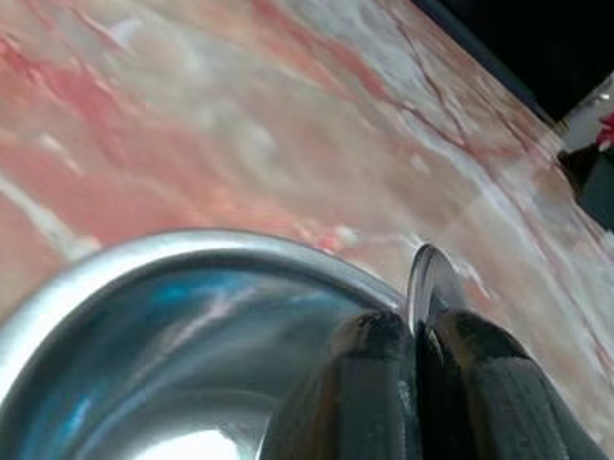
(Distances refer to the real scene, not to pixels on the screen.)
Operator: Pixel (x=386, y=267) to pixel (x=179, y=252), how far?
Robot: About 17.2 centimetres apart.
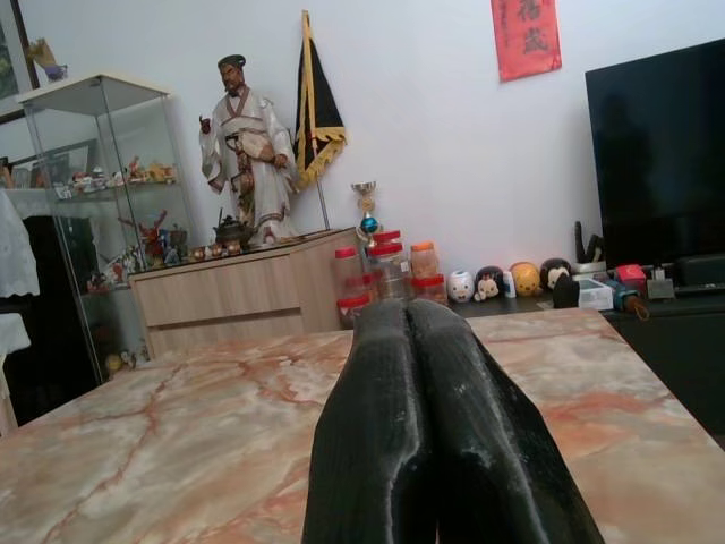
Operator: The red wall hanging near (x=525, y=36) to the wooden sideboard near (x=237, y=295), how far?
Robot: About 123.6 centimetres apart.
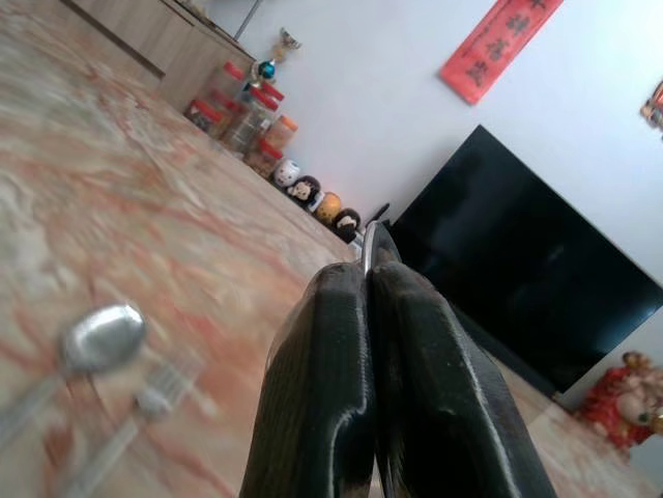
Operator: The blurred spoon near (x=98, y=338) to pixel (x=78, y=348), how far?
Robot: About 1.2 centimetres apart.
